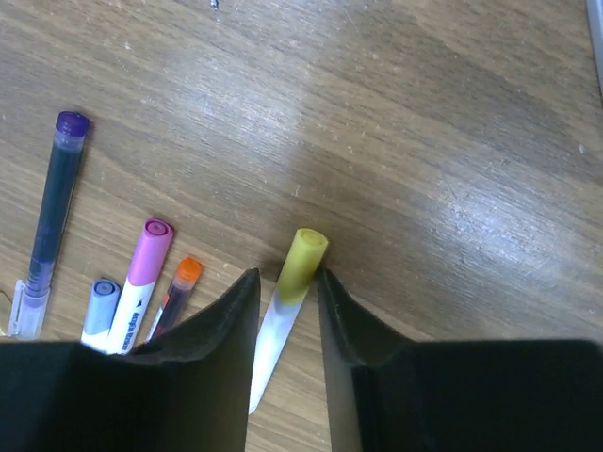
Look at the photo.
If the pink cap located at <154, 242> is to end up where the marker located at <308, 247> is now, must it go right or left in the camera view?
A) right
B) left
A) right
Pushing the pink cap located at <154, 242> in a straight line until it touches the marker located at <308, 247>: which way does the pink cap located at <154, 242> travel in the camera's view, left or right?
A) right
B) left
A) right
